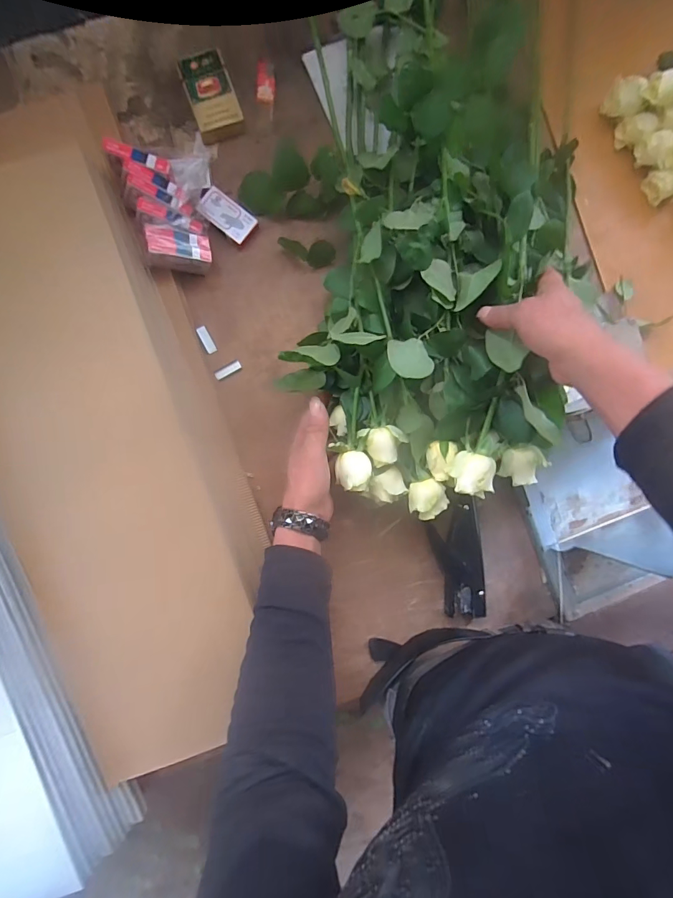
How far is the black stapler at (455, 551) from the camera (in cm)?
54.2
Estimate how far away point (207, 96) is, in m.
0.507
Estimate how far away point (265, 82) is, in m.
0.527
